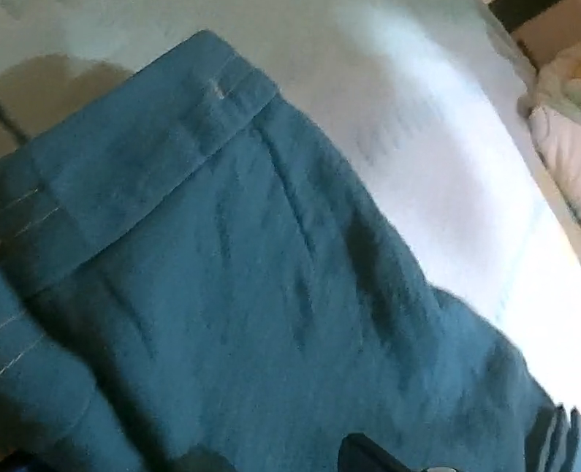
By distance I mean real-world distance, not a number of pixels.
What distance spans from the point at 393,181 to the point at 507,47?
710 millimetres

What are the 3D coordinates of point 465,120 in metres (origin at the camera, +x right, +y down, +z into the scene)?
(0.175, -0.118, 0.512)

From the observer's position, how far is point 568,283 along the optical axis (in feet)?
1.859

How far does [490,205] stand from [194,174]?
0.359 m

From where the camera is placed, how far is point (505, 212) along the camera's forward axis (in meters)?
0.482

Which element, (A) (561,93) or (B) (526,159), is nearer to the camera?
(B) (526,159)

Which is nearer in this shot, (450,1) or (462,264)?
(462,264)

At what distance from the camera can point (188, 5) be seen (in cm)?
27.3

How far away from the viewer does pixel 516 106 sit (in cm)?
72.8

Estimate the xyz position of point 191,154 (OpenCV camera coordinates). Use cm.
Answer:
(-2.9, -2.5, 16.2)

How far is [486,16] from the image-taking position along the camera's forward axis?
0.897 meters

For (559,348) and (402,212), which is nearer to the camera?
(402,212)

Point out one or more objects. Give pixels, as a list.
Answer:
- teal pants (245, 298)

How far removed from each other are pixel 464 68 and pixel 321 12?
0.292 m

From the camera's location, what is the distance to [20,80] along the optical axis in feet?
0.599

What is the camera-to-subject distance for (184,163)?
0.160 metres

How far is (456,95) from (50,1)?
422 mm

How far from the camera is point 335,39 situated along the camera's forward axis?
378mm
